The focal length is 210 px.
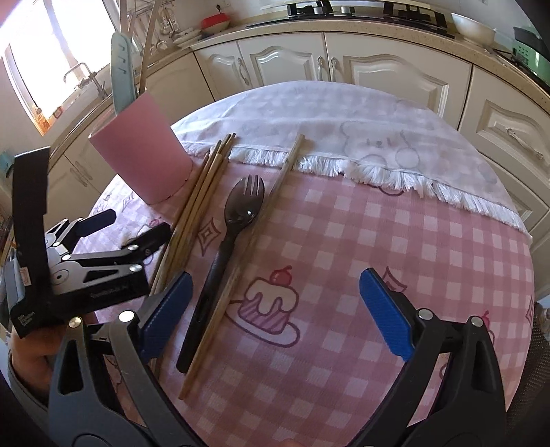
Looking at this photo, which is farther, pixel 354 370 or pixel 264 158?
pixel 264 158

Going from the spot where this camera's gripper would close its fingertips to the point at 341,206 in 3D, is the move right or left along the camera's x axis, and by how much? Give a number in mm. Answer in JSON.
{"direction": "right", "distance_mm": 49}

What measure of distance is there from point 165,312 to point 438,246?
6.78 inches

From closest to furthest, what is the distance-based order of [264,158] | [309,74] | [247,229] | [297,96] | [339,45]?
[247,229] < [264,158] < [297,96] < [339,45] < [309,74]

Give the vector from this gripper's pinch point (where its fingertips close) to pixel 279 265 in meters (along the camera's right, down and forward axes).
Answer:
(0.001, 0.000, 0.015)

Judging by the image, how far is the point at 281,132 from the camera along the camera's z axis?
0.735 ft

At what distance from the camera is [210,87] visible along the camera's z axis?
3.481 feet

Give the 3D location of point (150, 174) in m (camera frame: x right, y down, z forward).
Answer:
(-0.131, -0.039, 0.189)

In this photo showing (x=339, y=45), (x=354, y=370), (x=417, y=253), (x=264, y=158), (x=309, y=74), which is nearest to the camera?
(x=354, y=370)

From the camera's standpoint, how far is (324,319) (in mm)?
116

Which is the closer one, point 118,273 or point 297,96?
point 118,273

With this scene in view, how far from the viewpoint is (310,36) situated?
0.46 metres

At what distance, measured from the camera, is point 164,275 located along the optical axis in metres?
0.15

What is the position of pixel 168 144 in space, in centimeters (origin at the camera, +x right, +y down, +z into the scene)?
(-11.2, -7.0, 19.2)

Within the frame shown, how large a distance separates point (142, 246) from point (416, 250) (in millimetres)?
200

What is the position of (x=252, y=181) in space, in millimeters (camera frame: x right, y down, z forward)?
(-23, -28, 192)

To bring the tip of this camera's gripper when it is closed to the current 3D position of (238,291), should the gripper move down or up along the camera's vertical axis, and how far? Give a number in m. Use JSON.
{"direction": "down", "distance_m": 0.019}

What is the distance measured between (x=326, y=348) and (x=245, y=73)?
98.8 cm

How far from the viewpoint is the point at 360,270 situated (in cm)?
12.8

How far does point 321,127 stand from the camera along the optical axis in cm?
21.5

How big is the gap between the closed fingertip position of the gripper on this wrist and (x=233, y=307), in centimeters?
4.2

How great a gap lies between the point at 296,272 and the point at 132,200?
23.0 centimetres

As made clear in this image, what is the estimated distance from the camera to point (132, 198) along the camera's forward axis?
23.6 cm

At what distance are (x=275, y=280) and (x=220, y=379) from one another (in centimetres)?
8.2

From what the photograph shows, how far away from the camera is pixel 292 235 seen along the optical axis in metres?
0.15

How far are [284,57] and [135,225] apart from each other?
703 mm
